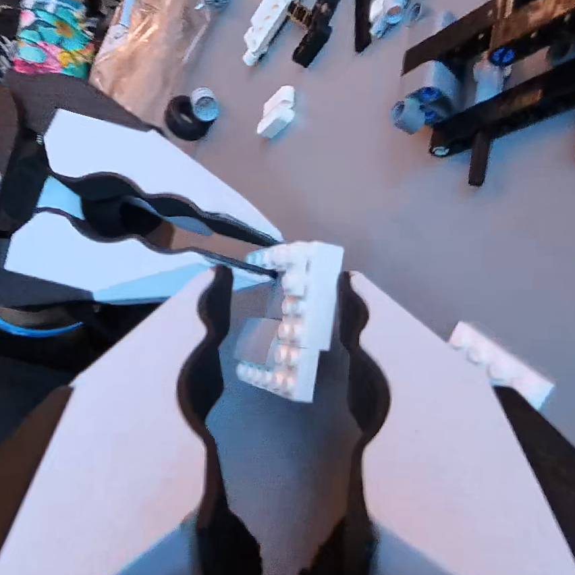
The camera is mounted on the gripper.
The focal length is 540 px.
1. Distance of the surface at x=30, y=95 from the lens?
219 mm
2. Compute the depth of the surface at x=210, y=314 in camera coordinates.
119 mm
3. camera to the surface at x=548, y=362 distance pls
128 mm
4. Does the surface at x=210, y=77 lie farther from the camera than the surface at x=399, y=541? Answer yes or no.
Yes
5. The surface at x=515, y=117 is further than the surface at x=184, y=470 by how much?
72 mm
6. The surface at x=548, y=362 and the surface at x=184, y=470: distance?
93 mm
